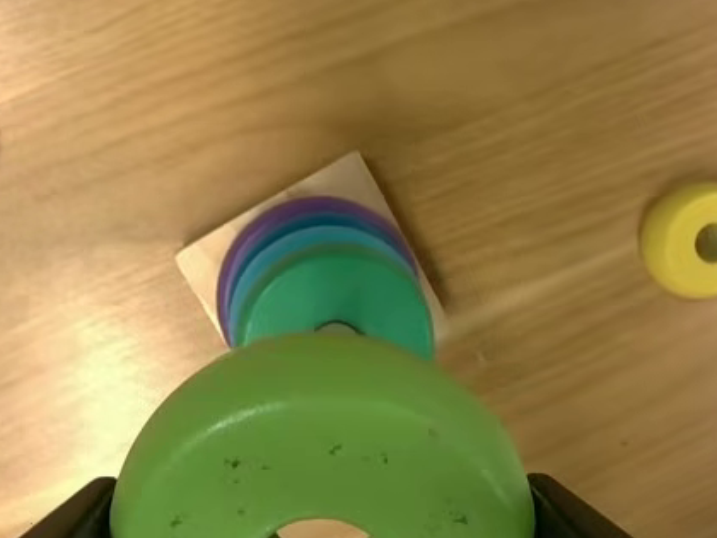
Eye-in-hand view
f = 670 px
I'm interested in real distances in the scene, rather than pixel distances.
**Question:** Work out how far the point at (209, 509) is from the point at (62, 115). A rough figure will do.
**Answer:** 0.23 meters

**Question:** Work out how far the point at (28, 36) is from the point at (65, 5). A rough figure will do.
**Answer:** 0.02 meters

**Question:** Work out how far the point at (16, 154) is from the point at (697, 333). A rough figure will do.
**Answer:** 0.31 meters

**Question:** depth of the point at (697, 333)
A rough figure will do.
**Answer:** 0.32 meters

